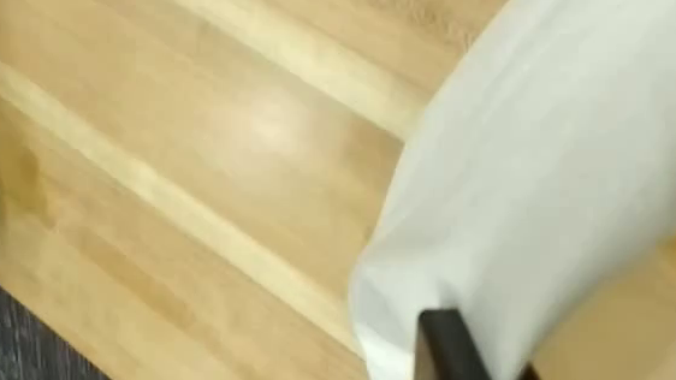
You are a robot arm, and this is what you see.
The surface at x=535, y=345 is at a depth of 15.0 cm.
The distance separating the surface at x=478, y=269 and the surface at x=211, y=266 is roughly 39.0 cm.
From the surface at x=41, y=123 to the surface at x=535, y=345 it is 48.7 cm.
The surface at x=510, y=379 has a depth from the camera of 13.8 cm.
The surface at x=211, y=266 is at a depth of 53.1 cm.
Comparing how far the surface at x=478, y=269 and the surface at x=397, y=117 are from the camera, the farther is the surface at x=397, y=117.
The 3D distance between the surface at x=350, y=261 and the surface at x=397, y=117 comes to 9.0 cm.
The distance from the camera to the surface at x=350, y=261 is 46.6 cm.
